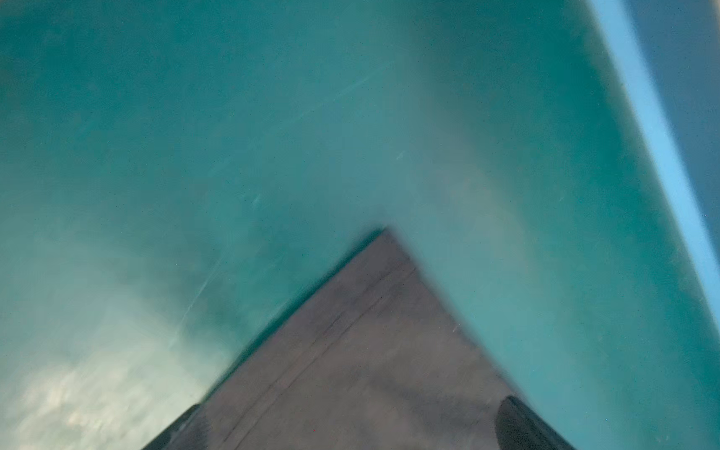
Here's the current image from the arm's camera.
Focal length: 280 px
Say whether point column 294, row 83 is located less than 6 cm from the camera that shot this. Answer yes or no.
No
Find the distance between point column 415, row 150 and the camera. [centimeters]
14.6 cm
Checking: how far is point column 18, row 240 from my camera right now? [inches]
3.8 in
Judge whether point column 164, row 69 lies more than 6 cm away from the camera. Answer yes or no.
Yes
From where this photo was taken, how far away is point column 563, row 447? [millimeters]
67 mm
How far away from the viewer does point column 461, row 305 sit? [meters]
0.157 m
